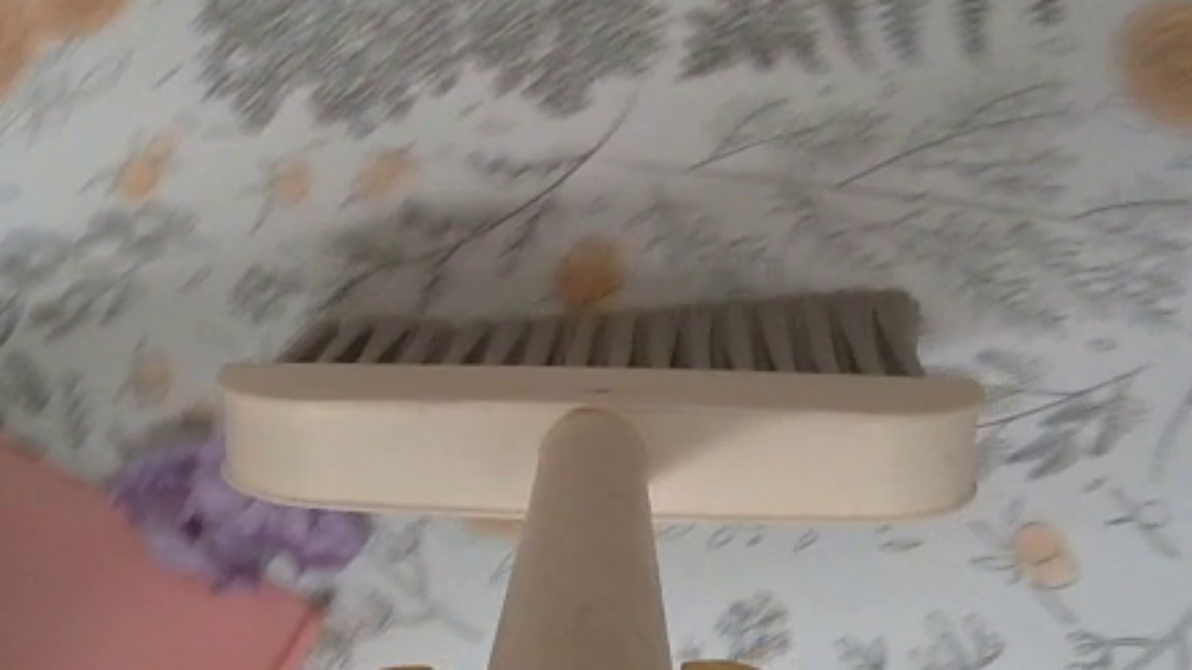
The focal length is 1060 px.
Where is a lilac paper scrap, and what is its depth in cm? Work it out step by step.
Location: (224, 517)
Endpoints: (130, 457), (336, 580)
Size in pixels = sqrt((336 - 130)^2 + (580 - 457)^2) = 240 px
True size ≈ 7.0 cm
Distance from the camera = focal length * true size / size in pixels = 1060 * 7.0 / 240 = 30.9 cm
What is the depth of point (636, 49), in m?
0.305
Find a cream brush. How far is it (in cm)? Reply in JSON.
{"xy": [598, 437], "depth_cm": 18.3}
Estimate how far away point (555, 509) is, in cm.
14.5
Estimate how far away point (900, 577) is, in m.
0.267
